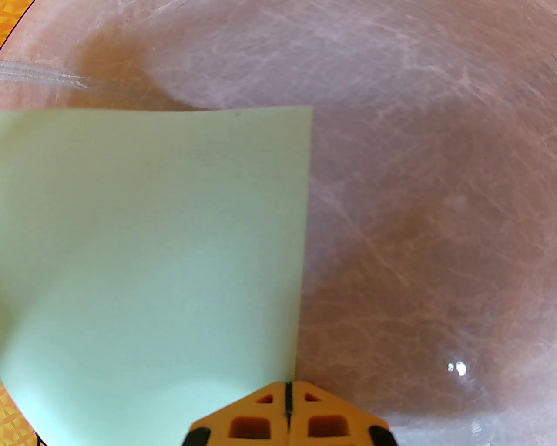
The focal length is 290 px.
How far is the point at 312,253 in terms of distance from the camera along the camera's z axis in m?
0.09

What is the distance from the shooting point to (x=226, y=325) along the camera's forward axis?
0.09 metres

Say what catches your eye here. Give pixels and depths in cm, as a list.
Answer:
- flat paper (152, 261): 10.0 cm

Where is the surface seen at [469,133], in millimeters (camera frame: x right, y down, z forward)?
(53, -30, 65)

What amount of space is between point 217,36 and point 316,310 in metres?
0.10

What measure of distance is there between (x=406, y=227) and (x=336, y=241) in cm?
2.0

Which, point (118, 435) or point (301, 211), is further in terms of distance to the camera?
point (118, 435)

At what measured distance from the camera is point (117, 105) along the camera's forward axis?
4.02 inches

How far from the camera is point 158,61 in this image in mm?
93

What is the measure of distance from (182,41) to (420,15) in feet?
0.29

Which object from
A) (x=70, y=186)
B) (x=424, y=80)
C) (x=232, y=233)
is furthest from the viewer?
(x=70, y=186)

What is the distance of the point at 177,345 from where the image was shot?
0.329 feet

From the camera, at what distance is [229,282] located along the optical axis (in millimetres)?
93

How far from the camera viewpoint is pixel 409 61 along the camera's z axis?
6.7 centimetres

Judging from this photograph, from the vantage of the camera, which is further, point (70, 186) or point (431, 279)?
point (70, 186)

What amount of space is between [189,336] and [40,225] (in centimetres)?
11.5

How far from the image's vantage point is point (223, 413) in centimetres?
6.6

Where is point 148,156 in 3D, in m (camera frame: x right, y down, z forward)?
(-0.051, -0.032, 0.099)
